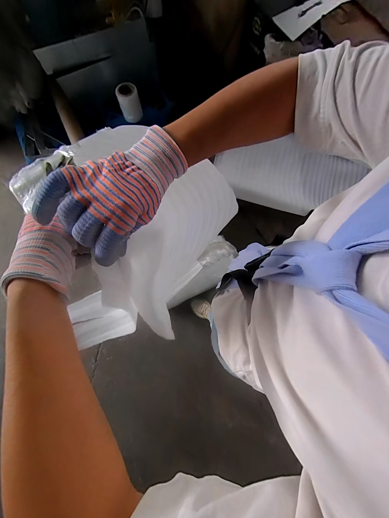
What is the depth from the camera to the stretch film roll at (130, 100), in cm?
132.0
